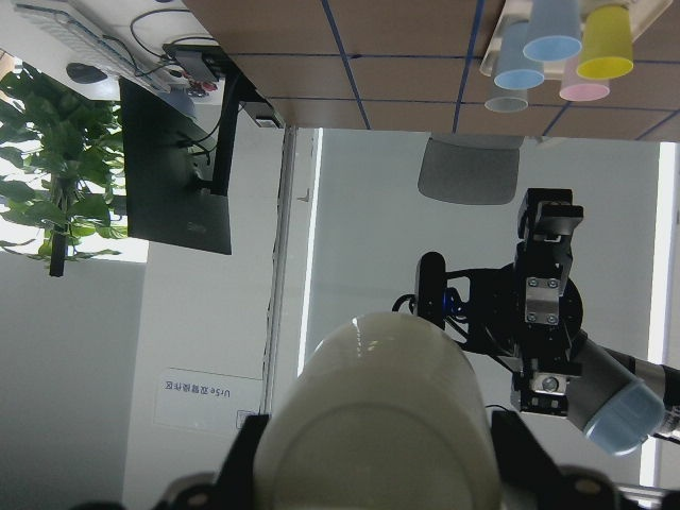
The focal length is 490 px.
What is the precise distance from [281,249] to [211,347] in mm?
1415

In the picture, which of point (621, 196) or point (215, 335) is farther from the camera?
point (215, 335)

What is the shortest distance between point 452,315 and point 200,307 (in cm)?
239.7

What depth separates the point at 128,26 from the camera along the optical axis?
1.053 metres

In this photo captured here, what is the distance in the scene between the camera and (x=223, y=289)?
8.577 feet

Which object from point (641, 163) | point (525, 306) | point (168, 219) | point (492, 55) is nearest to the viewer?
point (525, 306)

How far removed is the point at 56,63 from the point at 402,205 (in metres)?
1.641

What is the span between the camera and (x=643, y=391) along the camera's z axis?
45.4cm

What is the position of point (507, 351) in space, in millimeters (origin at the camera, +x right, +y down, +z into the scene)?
(115, 67, 345)

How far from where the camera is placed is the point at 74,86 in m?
1.464

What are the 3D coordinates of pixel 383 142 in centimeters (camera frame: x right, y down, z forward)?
(21.0, -57.8, 254.7)

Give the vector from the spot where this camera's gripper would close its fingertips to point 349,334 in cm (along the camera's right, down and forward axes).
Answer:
(-1.0, -3.2, 0.1)

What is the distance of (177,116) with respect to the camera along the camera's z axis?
3.736ft

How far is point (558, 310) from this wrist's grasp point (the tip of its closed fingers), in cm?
19.2

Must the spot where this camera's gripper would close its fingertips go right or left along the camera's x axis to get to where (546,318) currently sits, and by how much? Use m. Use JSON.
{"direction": "right", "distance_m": 0.115}

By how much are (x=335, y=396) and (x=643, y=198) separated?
8.627ft

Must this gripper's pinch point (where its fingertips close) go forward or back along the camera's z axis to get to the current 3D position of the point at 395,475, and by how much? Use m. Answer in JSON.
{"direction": "back", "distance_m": 0.037}

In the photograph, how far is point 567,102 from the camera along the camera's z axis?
42.83 inches

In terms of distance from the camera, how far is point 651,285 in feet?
7.533

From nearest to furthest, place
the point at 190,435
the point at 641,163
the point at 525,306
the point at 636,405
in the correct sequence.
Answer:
1. the point at 525,306
2. the point at 636,405
3. the point at 641,163
4. the point at 190,435

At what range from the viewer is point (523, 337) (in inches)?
12.31

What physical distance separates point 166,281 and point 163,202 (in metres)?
1.744

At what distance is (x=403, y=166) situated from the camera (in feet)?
8.280

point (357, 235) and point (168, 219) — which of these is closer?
point (168, 219)

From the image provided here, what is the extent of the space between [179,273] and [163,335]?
0.342m

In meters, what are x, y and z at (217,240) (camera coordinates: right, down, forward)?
(-0.333, -0.039, 1.318)
